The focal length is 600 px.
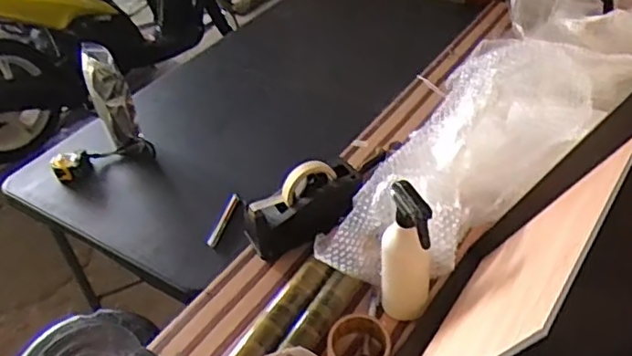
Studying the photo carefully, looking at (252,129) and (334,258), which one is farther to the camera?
(252,129)

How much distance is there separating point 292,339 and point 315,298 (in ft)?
0.235

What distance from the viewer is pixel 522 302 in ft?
2.242

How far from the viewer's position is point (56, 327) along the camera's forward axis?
1152 mm

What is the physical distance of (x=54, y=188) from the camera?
4.200 ft

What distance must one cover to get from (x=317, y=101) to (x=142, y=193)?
20.80 inches

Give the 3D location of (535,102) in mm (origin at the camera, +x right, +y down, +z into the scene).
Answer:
(361, -124, 994)

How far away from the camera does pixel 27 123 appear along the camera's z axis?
8.279 ft

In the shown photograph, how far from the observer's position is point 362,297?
3.057 feet

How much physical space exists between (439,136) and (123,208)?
0.684 m

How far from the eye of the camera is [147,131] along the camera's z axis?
1.341 metres

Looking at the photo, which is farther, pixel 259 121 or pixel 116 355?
pixel 259 121

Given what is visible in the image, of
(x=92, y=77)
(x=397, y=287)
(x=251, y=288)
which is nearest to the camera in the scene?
(x=397, y=287)

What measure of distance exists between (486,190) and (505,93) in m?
0.203

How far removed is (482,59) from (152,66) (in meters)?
2.056

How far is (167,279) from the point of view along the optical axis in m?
1.048

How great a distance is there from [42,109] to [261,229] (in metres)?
1.940

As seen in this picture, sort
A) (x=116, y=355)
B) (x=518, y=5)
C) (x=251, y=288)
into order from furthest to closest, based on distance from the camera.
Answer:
1. (x=518, y=5)
2. (x=116, y=355)
3. (x=251, y=288)

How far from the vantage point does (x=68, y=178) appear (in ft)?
4.261

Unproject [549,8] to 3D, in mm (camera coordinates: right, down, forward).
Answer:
(527, -383, 1366)

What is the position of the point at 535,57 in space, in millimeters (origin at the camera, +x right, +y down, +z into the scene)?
(392, -214, 1079)

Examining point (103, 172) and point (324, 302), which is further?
point (103, 172)

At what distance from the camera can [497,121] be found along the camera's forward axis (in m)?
1.022
